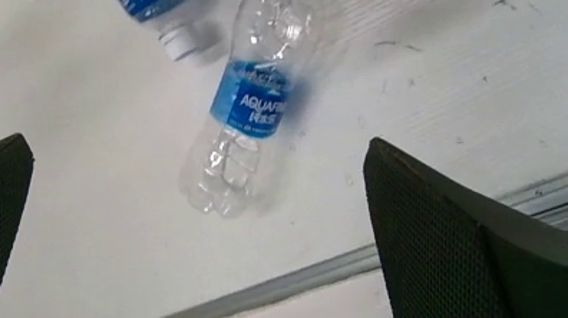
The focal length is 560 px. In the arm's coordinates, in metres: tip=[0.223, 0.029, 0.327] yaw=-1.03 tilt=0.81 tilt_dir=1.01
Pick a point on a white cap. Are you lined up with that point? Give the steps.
White cap: pixel (182, 40)
Spot straight below the gripper: (390, 40)
Error right in the picture ≈ -0.157 m
Error up in the picture ≈ -0.005 m
Picture right, in the arm's axes = (cos(yaw), sin(yaw)) = (cos(-1.03), sin(-1.03)) = (0.515, -0.857)
Picture up, in the arm's axes = (-sin(yaw), cos(yaw)) = (0.857, 0.515)
Move = error right · picture right + error up · picture up = -0.157 · (0.515, -0.857) + (-0.005) · (0.857, 0.515) = (-0.085, 0.132) m
Goal = tip + move = (0.223, 0.029) + (-0.085, 0.132) = (0.138, 0.161) m
Distance to move = √((-0.085)² + 0.132²) = 0.157 m
Lined up (within 0.02 m)? 0.157 ≥ 0.02, so no
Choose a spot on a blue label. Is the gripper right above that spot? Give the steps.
Blue label: pixel (250, 105)
Spot straight below the gripper: (390, 40)
Error right in the picture ≈ -0.091 m
Error up in the picture ≈ -0.049 m
Picture right, in the arm's axes = (cos(yaw), sin(yaw)) = (cos(-1.03), sin(-1.03)) = (0.515, -0.857)
Picture up, in the arm's axes = (-sin(yaw), cos(yaw)) = (0.857, 0.515)
Move = error right · picture right + error up · picture up = -0.091 · (0.515, -0.857) + (-0.049) · (0.857, 0.515) = (-0.089, 0.053) m
Goal = tip + move = (0.223, 0.029) + (-0.089, 0.053) = (0.134, 0.082) m
Distance to move = √((-0.089)² + 0.053²) = 0.104 m
Lined up (within 0.02 m)? 0.104 ≥ 0.02, so no
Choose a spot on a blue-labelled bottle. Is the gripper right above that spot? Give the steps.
Blue-labelled bottle: pixel (278, 20)
Spot straight below the gripper: (390, 40)
Error right in the picture ≈ -0.091 m
Error up in the picture ≈ 0.012 m
Picture right, in the arm's axes = (cos(yaw), sin(yaw)) = (cos(-1.03), sin(-1.03)) = (0.515, -0.857)
Picture up, in the arm's axes = (-sin(yaw), cos(yaw)) = (0.857, 0.515)
Move = error right · picture right + error up · picture up = -0.091 · (0.515, -0.857) + 0.012 · (0.857, 0.515) = (-0.037, 0.084) m
Goal = tip + move = (0.223, 0.029) + (-0.037, 0.084) = (0.186, 0.113) m
Distance to move = √((-0.037)² + 0.084²) = 0.092 m
Lined up (within 0.02 m)? 0.092 ≥ 0.02, so no
